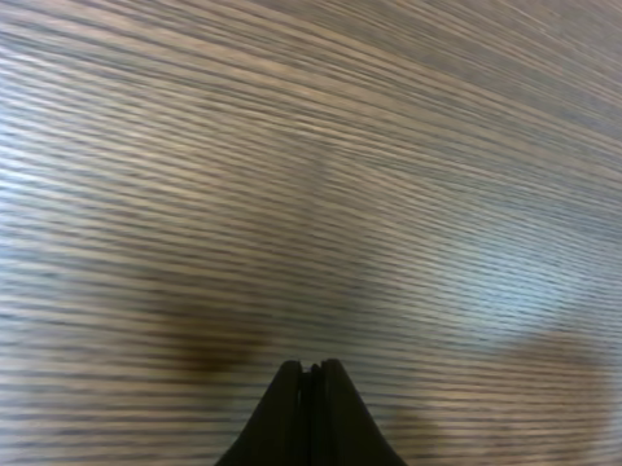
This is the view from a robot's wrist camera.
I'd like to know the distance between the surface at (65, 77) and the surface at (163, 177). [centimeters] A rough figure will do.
approx. 3 centimeters
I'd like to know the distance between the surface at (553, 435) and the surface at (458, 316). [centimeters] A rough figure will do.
approx. 7 centimeters
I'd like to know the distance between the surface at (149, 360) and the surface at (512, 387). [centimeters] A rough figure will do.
approx. 12 centimeters
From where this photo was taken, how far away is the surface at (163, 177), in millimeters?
approx. 100 millimeters
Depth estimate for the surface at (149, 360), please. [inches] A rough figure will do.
approx. 4 inches
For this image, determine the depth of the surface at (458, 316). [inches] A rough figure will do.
approx. 5 inches
